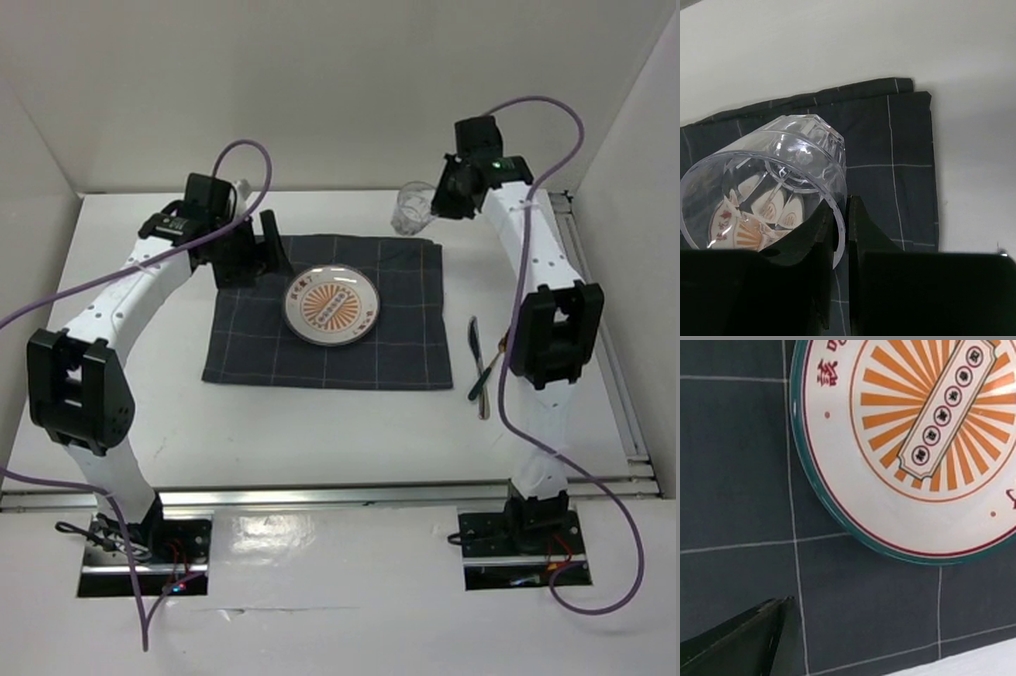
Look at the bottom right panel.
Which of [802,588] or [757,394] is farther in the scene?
[802,588]

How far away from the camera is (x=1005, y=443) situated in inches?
13.01

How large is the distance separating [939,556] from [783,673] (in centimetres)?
18.7

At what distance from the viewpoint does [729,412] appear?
0.908 feet

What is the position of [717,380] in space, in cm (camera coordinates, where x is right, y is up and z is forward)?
(-6.4, 6.3, 27.1)

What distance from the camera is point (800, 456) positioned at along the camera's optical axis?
0.897ft

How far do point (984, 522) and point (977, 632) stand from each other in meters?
0.09

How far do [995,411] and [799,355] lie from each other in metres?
0.14

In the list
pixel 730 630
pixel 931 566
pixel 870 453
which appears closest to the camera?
pixel 730 630

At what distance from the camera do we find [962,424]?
31.8 centimetres

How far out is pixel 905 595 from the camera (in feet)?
1.09

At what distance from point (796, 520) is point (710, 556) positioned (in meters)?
0.05

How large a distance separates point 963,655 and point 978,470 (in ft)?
0.47

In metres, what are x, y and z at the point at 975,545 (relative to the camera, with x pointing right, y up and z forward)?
(0.086, -0.025, 0.325)

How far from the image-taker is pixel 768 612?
13.9cm

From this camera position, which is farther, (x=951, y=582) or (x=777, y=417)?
(x=951, y=582)

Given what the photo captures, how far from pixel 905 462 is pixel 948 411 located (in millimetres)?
43

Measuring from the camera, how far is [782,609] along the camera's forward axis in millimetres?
150

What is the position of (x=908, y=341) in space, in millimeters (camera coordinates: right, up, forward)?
(36, 96, 295)

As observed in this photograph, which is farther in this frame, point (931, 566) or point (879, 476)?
point (931, 566)

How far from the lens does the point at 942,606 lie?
0.34 m

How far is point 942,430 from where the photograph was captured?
0.31 meters

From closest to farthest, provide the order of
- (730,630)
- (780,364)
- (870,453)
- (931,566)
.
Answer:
1. (730,630)
2. (780,364)
3. (870,453)
4. (931,566)
